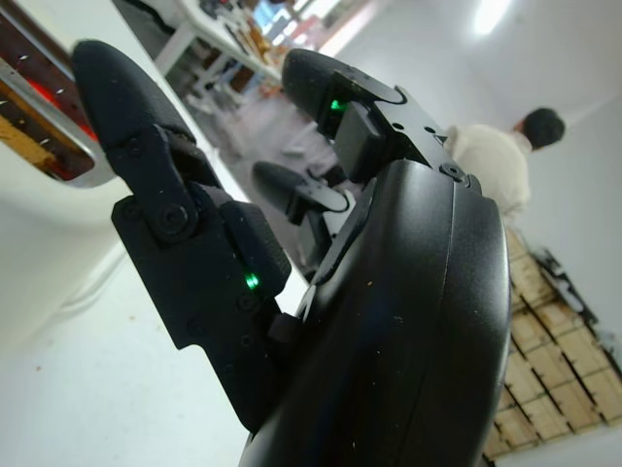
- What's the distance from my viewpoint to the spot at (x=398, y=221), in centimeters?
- 6.4 centimeters.
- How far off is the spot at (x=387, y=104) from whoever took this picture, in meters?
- 0.100 meters.
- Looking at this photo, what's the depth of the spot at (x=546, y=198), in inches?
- 95.9 inches.
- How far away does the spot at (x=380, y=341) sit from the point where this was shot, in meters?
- 0.053 meters.
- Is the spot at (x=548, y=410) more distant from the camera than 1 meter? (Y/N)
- Y.
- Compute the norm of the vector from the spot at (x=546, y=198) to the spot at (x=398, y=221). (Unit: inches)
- 123.8 inches.
